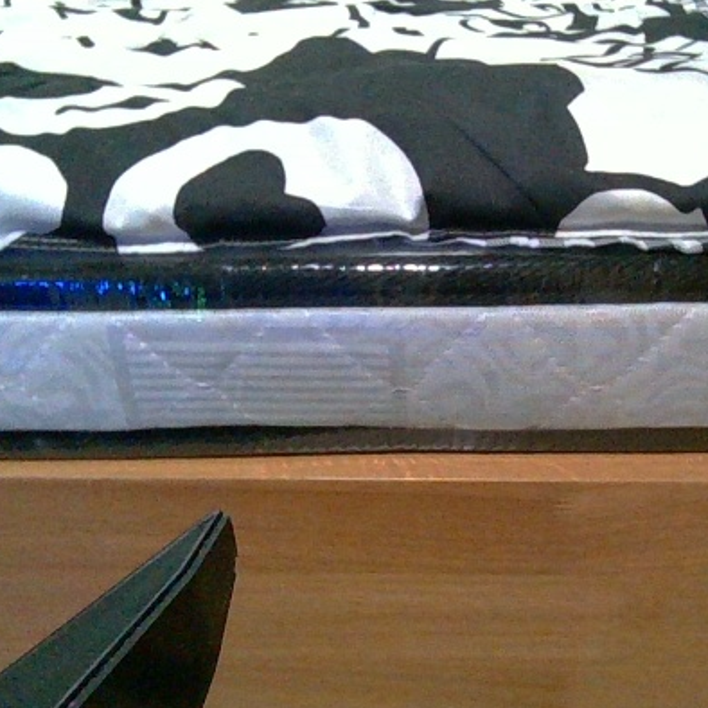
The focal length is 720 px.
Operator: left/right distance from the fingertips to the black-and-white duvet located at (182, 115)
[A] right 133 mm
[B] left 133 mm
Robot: B
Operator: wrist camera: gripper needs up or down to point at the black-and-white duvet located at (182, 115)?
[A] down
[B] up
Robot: B
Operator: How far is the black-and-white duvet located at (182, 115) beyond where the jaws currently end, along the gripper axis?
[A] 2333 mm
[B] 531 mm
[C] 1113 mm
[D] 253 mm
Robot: D
